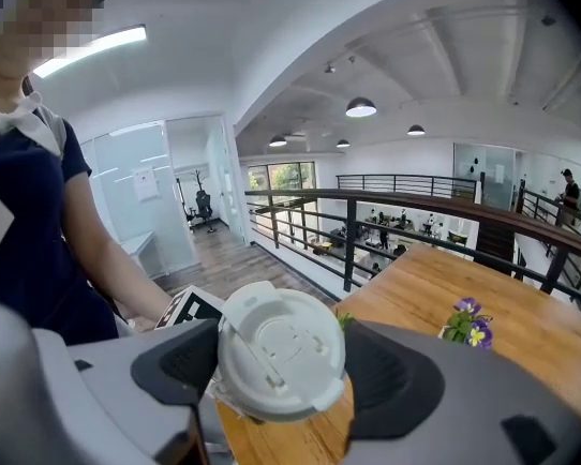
pixel of the white lid	(281, 349)
the surface at (312, 143) z-depth	5.00m
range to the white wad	not in this picture
the surface at (227, 371) camera distance	0.06m
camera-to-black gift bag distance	not in view
